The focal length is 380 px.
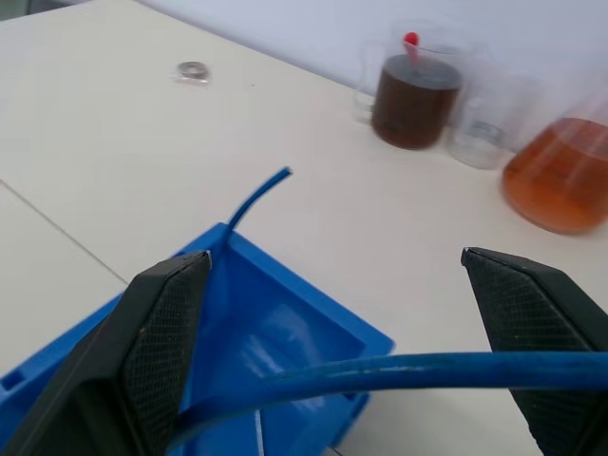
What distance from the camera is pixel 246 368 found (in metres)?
0.247

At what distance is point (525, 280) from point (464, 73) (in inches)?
17.29

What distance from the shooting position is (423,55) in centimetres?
43.3

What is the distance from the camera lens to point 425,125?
45.0 cm

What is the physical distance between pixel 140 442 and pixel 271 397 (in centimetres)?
2.3

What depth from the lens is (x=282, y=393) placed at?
62 millimetres

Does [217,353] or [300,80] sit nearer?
[217,353]

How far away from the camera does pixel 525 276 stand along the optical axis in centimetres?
7.7

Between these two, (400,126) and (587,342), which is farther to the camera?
(400,126)

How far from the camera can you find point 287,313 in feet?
0.716

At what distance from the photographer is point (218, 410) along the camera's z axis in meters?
0.068

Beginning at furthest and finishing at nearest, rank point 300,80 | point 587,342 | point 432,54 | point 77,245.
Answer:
point 300,80, point 432,54, point 77,245, point 587,342

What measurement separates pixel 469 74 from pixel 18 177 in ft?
1.664

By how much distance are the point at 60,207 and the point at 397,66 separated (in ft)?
1.288

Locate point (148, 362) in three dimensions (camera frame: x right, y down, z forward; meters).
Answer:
(-0.026, 0.023, 0.064)

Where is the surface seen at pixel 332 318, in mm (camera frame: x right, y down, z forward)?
(16, 45, 193)

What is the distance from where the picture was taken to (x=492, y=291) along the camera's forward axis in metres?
0.090

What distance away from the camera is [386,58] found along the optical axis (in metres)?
0.456

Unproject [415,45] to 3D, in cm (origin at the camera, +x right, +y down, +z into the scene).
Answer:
(14.0, -22.8, 45.7)

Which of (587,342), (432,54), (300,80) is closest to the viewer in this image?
(587,342)

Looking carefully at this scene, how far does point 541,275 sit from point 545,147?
1.258 feet

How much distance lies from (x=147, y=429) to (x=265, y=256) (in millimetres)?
157

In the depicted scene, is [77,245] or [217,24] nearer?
[77,245]
